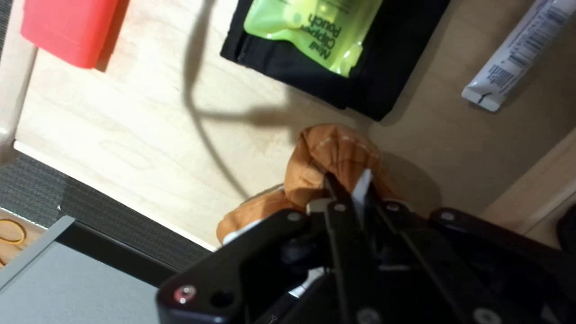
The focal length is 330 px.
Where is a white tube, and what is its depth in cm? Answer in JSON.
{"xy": [513, 59], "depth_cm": 17.4}
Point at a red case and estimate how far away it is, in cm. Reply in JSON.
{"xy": [69, 29], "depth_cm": 18.6}
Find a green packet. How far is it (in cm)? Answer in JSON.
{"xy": [315, 31], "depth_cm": 16.5}
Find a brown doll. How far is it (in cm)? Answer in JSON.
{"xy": [337, 148], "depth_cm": 16.3}
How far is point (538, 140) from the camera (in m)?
0.20
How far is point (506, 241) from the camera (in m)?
0.11
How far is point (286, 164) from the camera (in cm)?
22.7
